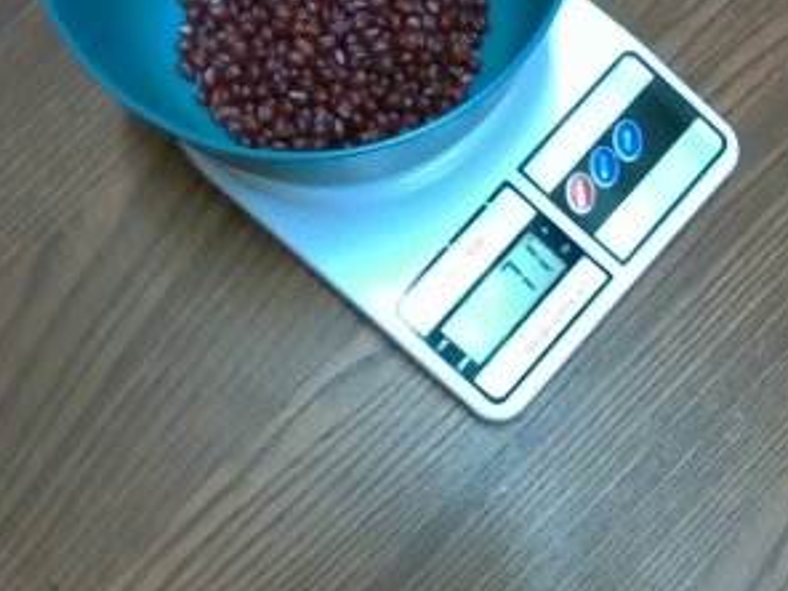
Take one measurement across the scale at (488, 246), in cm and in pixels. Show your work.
True size ~ 15.1 cm
Opposite edges: (343, 294), (595, 8)
Size in the image = sqrt((595 - 343)**2 + (294 - 8)**2) = 381 px
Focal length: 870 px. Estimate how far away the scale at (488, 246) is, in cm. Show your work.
Depth = focal length * true size / size in the image = 870 * 15.1 / 381 = 34.5 cm
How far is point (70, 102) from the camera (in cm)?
35.2
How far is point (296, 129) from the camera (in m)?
0.30
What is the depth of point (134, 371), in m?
0.34
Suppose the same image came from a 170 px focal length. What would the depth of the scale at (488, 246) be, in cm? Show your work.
Depth = focal length * true size / size in the image = 170 * 15.1 / 381 = 6.7 cm
